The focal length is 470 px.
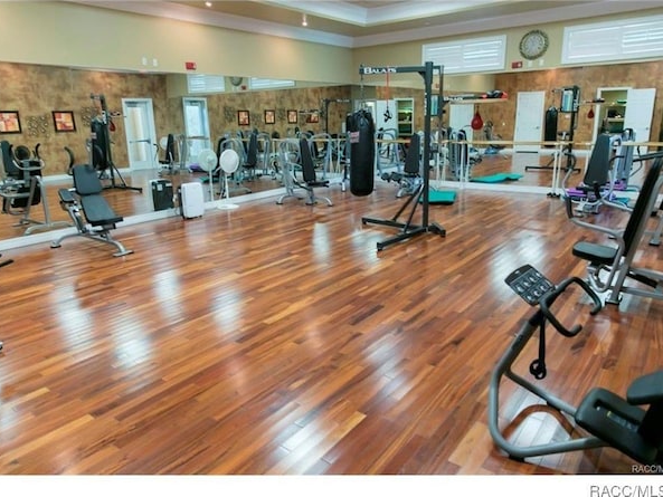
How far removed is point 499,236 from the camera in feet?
18.2

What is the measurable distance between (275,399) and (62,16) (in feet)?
19.4

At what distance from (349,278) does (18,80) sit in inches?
184

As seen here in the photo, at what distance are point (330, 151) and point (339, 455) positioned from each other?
803cm

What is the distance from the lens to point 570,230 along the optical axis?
5.79 metres

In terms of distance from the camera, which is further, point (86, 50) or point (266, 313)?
point (86, 50)

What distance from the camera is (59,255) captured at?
5141mm

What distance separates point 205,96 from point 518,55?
5.63 m

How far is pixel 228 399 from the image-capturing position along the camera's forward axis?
2.42 meters

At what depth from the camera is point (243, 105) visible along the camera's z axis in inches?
326

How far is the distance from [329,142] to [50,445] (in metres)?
7.91

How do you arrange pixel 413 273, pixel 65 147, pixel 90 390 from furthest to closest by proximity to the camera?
1. pixel 65 147
2. pixel 413 273
3. pixel 90 390

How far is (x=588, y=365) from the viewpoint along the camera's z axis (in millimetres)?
2709

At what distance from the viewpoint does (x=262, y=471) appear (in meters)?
1.91

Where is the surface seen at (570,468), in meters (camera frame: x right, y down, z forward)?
(0.97, 0.89, 1.91)

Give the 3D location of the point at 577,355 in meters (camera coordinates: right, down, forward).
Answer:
(1.47, 0.64, 2.83)

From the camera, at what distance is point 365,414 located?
2.27m

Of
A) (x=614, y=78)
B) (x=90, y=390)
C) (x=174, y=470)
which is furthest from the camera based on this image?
(x=614, y=78)

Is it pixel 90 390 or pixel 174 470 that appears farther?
pixel 90 390

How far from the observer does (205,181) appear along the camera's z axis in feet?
26.4

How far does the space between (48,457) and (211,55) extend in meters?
7.09

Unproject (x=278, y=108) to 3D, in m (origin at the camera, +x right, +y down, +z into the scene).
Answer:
(-1.00, -2.65, 8.87)

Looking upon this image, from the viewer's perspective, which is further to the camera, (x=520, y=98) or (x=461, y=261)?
(x=520, y=98)
